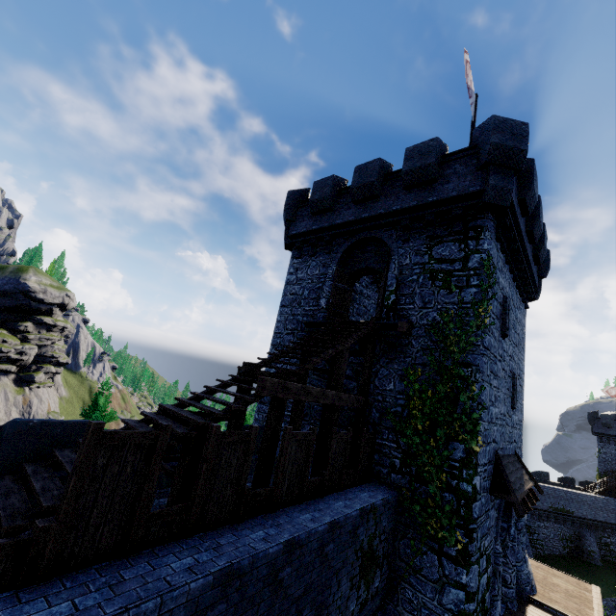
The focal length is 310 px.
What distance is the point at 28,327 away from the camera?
68.0 meters

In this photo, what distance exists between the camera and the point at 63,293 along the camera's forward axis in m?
72.7

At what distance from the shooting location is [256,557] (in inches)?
189

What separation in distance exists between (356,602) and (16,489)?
303 inches

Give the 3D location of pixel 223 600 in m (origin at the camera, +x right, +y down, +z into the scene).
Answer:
(-1.17, 4.06, 4.28)

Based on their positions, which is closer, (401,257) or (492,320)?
(492,320)

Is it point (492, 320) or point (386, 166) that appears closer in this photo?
point (492, 320)

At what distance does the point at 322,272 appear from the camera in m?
15.2

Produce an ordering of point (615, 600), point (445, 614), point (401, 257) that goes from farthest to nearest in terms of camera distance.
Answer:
1. point (615, 600)
2. point (401, 257)
3. point (445, 614)

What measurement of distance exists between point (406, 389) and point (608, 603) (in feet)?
119

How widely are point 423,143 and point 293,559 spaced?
1403 centimetres

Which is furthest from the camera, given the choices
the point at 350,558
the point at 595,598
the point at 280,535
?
the point at 595,598

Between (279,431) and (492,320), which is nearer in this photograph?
(279,431)

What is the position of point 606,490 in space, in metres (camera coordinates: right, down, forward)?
(39.81, 24.30, 41.03)

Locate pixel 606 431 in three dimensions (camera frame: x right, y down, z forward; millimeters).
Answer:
(41875, 17330, 43156)

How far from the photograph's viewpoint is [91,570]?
3758 mm

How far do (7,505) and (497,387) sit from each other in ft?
42.6

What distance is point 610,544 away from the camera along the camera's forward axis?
1409 inches

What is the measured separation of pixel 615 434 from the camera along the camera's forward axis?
42.0m

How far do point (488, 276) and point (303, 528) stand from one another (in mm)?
9172

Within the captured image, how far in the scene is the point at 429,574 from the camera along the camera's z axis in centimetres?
873

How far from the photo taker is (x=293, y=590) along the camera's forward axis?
5520 mm

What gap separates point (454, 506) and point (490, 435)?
2.72m
